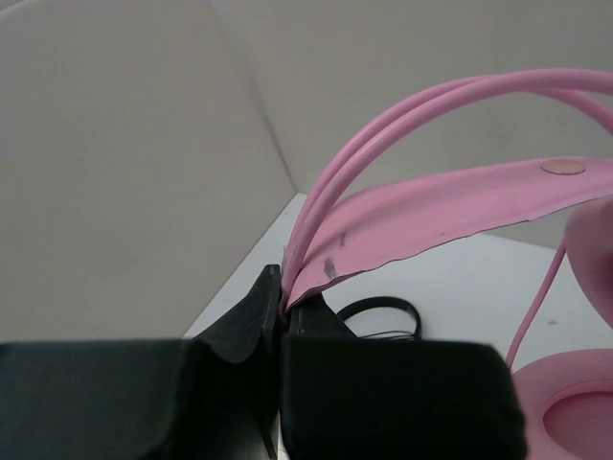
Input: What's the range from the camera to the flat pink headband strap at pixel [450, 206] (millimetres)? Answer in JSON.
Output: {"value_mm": 114}
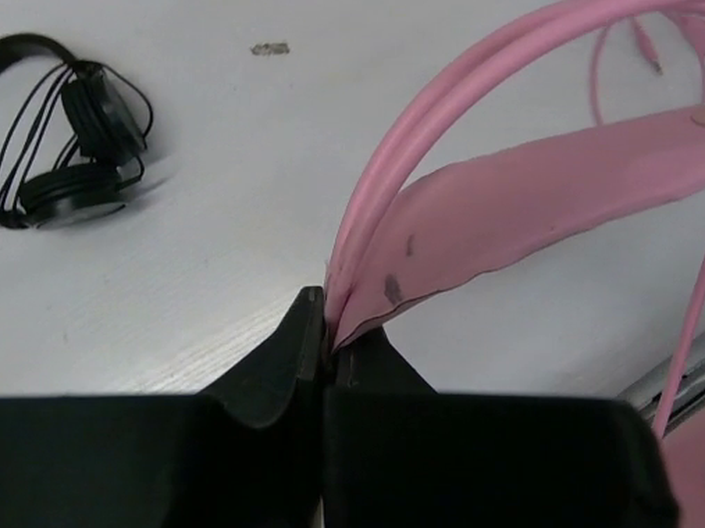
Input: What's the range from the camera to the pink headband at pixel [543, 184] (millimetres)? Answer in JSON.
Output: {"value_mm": 114}
